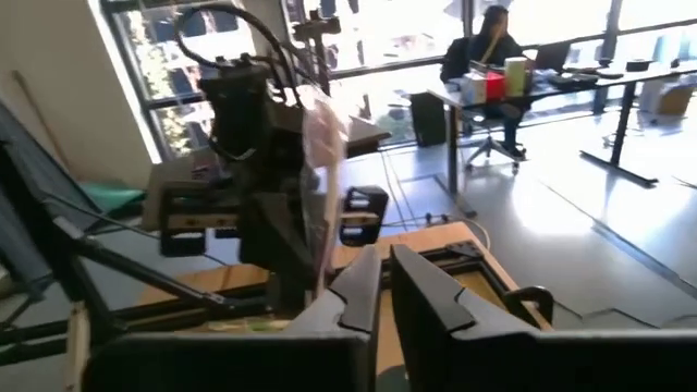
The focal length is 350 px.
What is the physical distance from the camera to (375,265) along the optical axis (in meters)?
0.087

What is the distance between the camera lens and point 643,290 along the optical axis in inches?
65.38

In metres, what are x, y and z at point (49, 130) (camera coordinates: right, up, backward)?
(-2.683, 0.574, -3.043)

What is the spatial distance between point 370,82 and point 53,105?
281.5 cm

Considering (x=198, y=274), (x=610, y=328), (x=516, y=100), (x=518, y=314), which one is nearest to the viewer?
(x=518, y=314)

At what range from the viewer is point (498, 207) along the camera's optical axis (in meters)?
2.510

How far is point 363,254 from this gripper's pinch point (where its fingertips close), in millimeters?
16

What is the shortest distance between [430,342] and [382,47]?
143.68 inches

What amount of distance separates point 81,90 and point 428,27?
318.1 cm

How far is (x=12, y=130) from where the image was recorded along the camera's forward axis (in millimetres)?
2396

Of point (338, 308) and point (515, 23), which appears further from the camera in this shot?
point (515, 23)

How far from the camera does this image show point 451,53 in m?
3.005

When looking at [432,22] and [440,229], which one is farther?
[432,22]

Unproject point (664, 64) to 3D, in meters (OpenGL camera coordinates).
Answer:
(2.078, 0.880, -2.338)

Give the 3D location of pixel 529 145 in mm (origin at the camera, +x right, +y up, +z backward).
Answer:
(1730, 500, -3474)

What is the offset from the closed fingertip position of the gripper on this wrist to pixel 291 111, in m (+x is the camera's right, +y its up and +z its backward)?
(-0.061, 0.084, -0.165)

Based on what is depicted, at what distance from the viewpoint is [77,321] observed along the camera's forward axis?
592 mm

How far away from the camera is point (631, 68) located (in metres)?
2.321

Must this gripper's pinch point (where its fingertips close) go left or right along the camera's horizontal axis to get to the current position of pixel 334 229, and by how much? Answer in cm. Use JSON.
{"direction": "left", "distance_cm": 2.2}

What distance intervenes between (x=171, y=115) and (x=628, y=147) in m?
4.190

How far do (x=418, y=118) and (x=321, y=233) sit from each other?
137.62 inches

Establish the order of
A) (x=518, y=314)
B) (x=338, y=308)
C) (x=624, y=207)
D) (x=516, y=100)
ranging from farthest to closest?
1. (x=624, y=207)
2. (x=516, y=100)
3. (x=518, y=314)
4. (x=338, y=308)

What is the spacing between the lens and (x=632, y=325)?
1.499 metres

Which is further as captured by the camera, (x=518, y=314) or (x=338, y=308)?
(x=518, y=314)

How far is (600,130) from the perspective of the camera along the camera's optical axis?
11.323 ft

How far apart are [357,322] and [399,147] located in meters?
3.819

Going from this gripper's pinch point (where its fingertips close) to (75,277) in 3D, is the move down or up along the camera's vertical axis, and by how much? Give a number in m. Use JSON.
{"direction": "down", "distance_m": 0.118}
